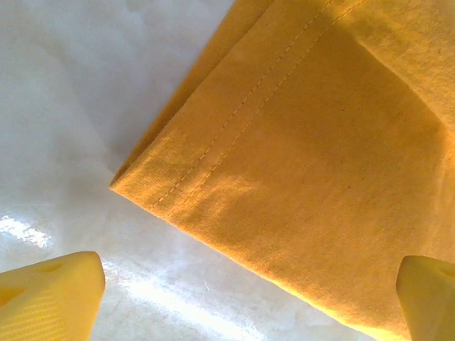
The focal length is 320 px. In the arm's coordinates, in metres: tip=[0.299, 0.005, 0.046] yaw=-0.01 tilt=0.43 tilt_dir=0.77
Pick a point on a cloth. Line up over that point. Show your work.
Cloth: at (332, 142)
Going straight down, the gripper lands at: (225, 232)
Gap right in the image ≈ 0.044 m
Gap up in the image ≈ 0.032 m
Image right, in the arm's axes = (cos(yaw), sin(yaw)) = (cos(-0.01), sin(-0.01)) = (1.000, -0.010)
Image up, in the arm's axes = (-sin(yaw), cos(yaw)) = (0.010, 1.000)
Move = gap right · image right + gap up · image up = 0.044 · (1.000, -0.010) + 0.032 · (0.010, 1.000) = (0.044, 0.032) m
New position = tip + move = (0.299, 0.005) + (0.044, 0.032) = (0.343, 0.037) m
Distance to move = √(0.044² + 0.032²) = 0.054 m
Already lined up (within 0.02 m)? 0.054 ≥ 0.02, so no
